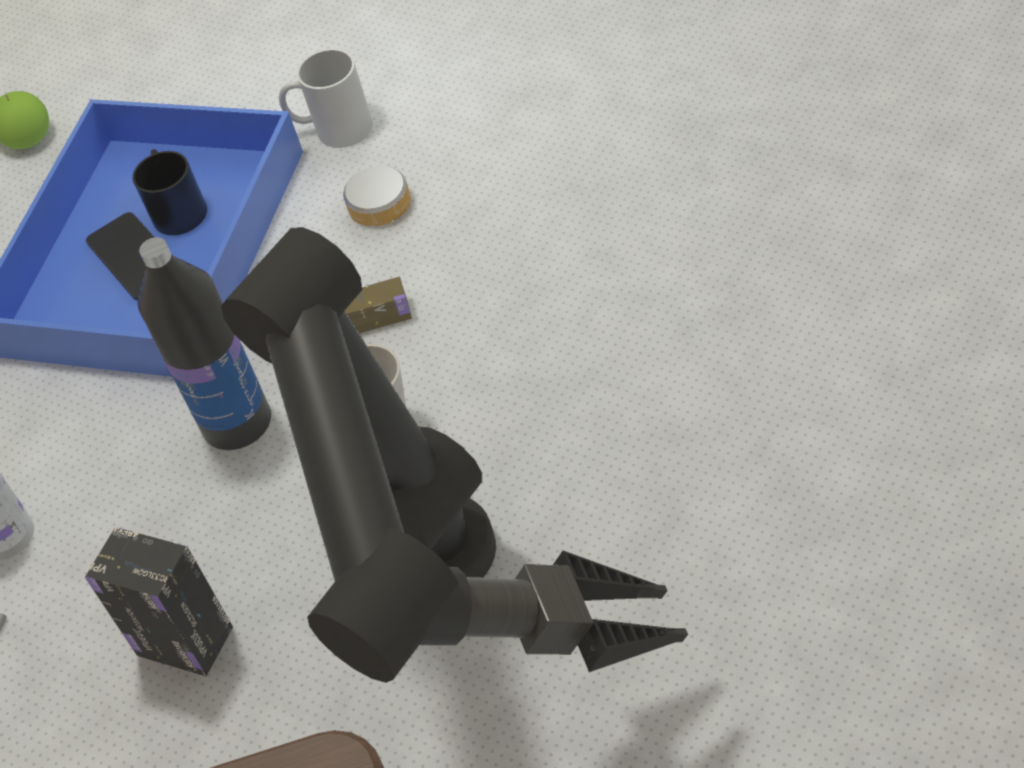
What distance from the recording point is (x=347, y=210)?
7.656 ft

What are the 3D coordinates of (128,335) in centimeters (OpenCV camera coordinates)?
(-46.7, -5.9, 215.5)

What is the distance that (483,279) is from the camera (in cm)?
221.6

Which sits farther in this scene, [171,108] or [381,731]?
[171,108]

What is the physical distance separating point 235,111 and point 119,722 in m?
0.873

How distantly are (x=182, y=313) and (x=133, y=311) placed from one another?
0.374 m

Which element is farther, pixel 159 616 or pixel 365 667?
pixel 159 616

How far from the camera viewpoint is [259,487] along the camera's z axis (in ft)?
6.796

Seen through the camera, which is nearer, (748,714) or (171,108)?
(748,714)

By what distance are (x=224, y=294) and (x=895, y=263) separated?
0.831 metres

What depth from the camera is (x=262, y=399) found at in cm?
210.5

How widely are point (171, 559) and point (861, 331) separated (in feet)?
2.731

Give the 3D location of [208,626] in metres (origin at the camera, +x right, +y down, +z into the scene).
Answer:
(-0.327, 0.261, 1.903)

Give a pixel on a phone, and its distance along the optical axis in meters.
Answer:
[122, 250], 2.342 meters

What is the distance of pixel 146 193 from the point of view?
7.539 feet

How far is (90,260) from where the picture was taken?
2.353 metres

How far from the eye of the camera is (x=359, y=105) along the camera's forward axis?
2.377 meters

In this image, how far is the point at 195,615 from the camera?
1872 mm
